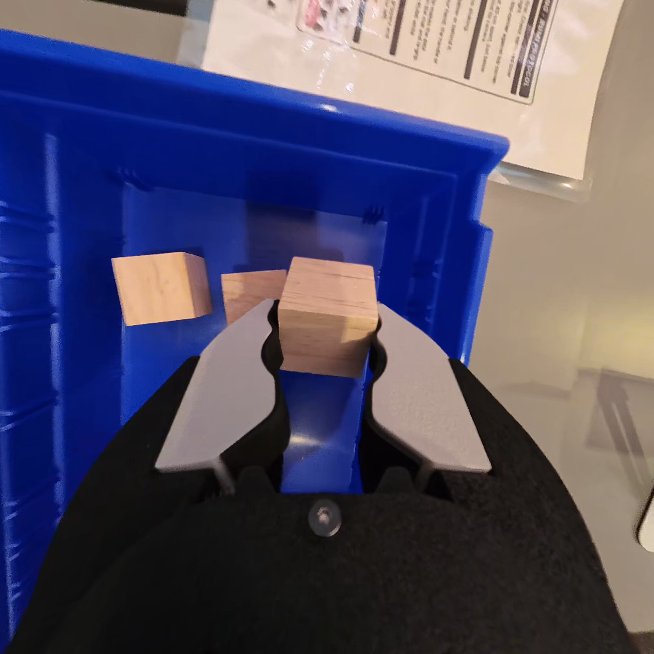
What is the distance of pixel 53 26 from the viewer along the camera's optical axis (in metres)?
0.168

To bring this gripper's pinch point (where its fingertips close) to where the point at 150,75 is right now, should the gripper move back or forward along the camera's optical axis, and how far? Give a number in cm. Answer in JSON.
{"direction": "back", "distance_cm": 5.0}

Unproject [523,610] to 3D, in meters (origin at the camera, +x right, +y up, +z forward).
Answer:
(0.028, -0.041, 0.039)

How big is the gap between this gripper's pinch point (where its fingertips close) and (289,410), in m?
0.113

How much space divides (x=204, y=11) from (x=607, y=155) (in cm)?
31.5

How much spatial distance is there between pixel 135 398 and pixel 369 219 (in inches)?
8.55

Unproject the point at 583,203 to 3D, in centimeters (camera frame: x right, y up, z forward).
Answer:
(21.1, 10.1, 22.5)

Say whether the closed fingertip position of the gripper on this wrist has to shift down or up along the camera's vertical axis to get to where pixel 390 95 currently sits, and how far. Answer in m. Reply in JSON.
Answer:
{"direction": "up", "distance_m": 0.154}

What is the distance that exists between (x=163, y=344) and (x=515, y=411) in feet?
0.989

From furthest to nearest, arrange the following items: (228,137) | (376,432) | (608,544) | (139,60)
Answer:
1. (608,544)
2. (228,137)
3. (139,60)
4. (376,432)

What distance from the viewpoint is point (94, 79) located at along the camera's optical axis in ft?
0.316

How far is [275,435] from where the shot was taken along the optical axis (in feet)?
0.231

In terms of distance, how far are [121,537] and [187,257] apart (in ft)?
0.477

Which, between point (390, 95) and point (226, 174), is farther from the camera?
point (390, 95)

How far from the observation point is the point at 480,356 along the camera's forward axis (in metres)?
0.236

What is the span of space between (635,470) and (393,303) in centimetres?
38.6

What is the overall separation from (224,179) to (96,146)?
0.202 feet

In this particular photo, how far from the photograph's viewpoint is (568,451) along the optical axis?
302mm

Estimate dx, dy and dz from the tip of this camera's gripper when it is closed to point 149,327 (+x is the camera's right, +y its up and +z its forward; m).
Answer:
(-0.128, -0.010, 0.055)

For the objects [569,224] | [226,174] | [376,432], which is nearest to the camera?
[376,432]

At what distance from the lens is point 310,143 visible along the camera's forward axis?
0.396 feet

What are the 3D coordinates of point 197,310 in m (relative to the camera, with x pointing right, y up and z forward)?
(-0.079, 0.010, 0.168)

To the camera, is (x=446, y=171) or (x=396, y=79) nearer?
(x=446, y=171)

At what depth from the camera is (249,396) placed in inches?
3.01

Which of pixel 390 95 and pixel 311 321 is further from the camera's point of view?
pixel 390 95

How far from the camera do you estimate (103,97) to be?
0.105 m

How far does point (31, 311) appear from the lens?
5.20 inches
